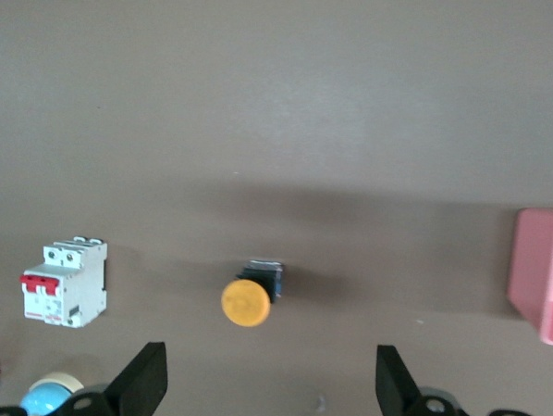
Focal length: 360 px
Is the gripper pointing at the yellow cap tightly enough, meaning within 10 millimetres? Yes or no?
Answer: No.
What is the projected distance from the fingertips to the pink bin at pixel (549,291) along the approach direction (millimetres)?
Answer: 115
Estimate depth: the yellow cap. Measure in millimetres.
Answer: 285
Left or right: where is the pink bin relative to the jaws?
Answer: right
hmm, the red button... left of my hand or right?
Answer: left
